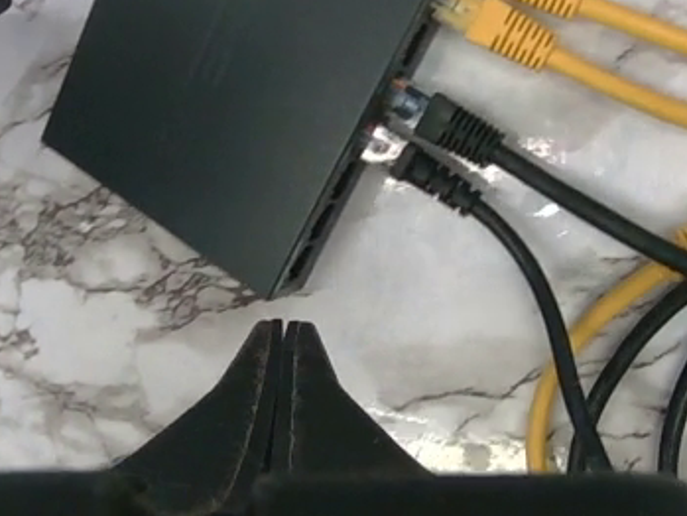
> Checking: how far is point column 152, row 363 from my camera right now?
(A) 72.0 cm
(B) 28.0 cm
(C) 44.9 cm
(B)
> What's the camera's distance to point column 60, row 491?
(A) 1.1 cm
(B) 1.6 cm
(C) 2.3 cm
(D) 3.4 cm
(D)
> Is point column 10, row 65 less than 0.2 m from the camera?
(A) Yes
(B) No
(B)
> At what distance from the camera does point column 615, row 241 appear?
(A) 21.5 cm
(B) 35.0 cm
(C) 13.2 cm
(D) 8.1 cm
(A)
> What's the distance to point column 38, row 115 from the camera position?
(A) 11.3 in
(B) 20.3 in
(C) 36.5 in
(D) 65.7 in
(A)
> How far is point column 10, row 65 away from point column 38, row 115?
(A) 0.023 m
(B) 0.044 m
(A)
